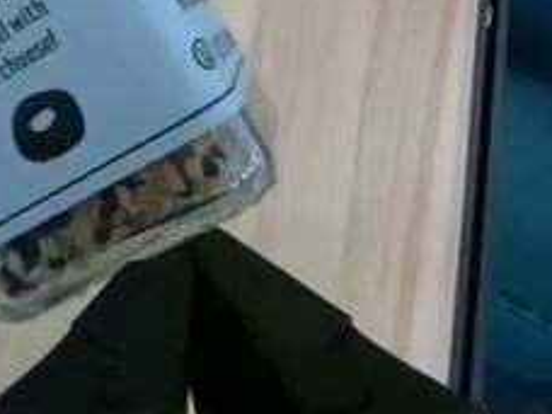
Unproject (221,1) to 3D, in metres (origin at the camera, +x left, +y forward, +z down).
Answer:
(0.015, 0.207, -0.055)

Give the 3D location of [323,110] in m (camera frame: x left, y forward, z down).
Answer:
(-0.013, 0.241, -0.029)

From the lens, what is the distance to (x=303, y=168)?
234 millimetres

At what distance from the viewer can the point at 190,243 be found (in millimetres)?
95

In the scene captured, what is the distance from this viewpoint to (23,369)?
162 millimetres

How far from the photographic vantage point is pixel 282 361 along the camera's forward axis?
6.8cm

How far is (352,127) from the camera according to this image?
252 millimetres

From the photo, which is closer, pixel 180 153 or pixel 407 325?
pixel 180 153

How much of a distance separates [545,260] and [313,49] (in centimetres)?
41.2

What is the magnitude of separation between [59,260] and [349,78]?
0.156 metres

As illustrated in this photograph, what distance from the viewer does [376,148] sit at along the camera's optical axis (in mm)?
263

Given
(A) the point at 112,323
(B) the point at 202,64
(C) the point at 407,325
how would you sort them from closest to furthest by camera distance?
1. (A) the point at 112,323
2. (B) the point at 202,64
3. (C) the point at 407,325

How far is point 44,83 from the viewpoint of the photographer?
0.345 feet

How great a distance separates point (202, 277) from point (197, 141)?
0.028m

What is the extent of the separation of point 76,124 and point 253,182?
0.026m

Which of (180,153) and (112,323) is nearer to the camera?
(112,323)

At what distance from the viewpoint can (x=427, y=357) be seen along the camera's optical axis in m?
0.284

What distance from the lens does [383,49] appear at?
0.267 metres

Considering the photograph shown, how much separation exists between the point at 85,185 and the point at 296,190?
126 millimetres

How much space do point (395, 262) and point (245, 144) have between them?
0.543ft

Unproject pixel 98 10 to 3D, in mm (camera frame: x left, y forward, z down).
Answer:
(24, 103, -27)

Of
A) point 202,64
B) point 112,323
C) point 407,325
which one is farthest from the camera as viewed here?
point 407,325
